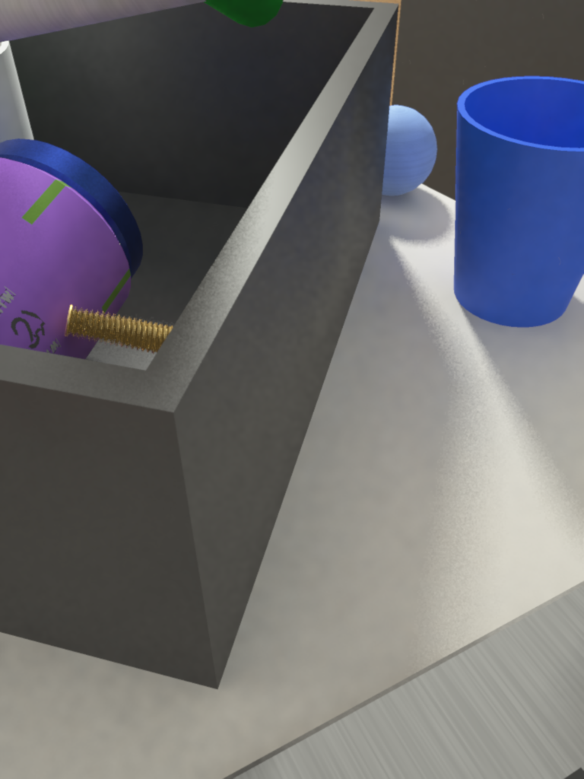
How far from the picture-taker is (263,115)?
40.0 centimetres

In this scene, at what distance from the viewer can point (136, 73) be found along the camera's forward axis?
1.322 ft

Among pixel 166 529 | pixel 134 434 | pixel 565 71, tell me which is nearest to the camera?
pixel 134 434

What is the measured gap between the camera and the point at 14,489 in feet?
0.575

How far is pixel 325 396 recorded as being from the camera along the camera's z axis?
12.60 inches

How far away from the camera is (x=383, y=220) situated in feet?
1.429

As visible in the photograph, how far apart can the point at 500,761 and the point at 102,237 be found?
0.726ft

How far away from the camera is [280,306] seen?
8.51 inches

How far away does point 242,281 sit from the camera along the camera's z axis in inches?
6.88

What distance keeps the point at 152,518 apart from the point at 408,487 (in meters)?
0.138

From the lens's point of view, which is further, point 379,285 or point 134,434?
point 379,285

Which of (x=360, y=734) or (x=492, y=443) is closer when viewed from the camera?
(x=360, y=734)

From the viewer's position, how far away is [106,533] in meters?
0.178

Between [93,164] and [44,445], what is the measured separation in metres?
0.336

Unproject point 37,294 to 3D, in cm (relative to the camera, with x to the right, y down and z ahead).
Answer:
(-8.9, -3.3, 25.0)

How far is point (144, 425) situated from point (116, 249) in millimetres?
156

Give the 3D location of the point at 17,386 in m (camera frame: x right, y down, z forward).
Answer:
(-0.057, -0.001, 0.148)
